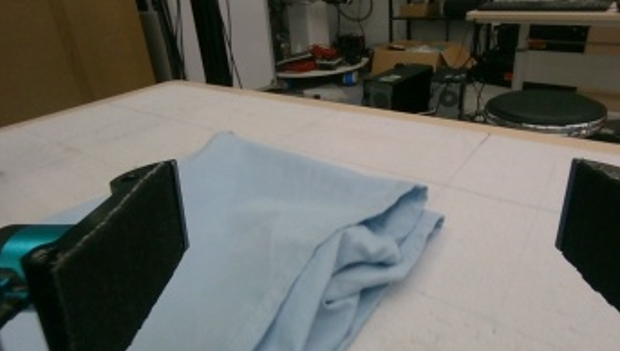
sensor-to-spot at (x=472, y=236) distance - 26 cm.
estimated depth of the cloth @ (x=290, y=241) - 23 cm.
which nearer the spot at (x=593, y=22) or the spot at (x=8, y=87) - The spot at (x=593, y=22).
